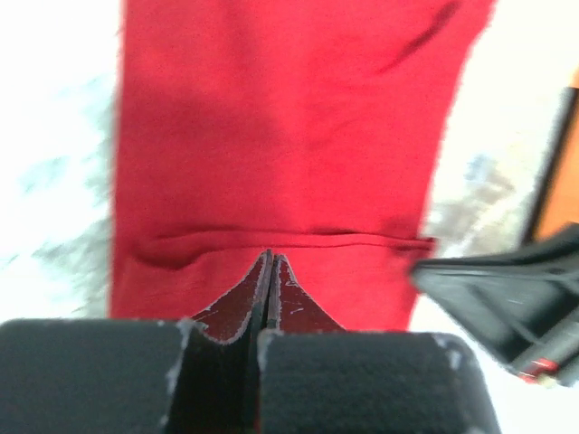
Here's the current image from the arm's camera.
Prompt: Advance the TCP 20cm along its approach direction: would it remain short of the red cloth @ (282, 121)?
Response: No.

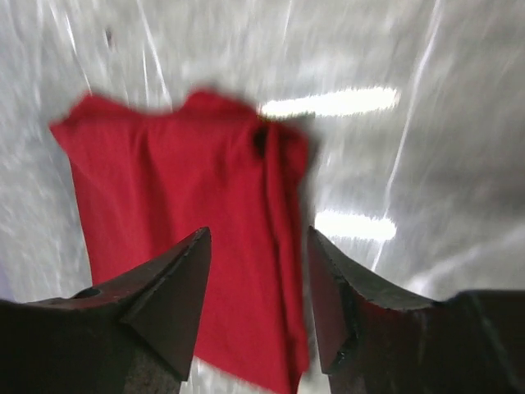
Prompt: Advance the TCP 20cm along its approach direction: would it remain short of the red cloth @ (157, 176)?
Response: No.

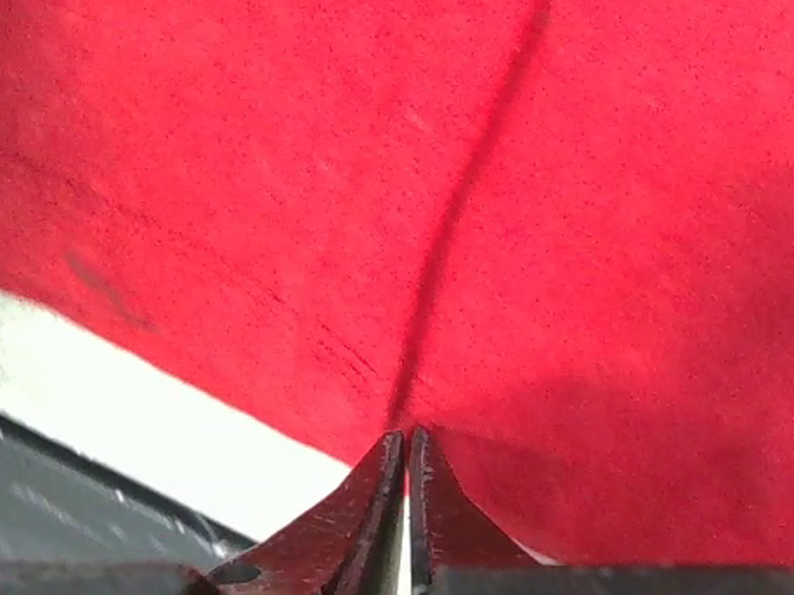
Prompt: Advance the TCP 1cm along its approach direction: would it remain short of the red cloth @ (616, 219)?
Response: Yes.

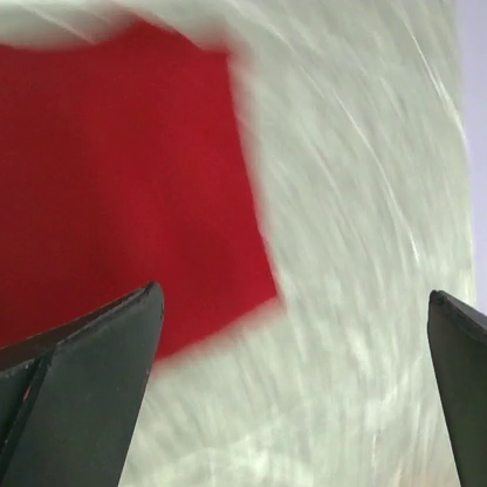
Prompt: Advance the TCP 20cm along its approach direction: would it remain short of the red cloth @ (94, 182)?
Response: No.

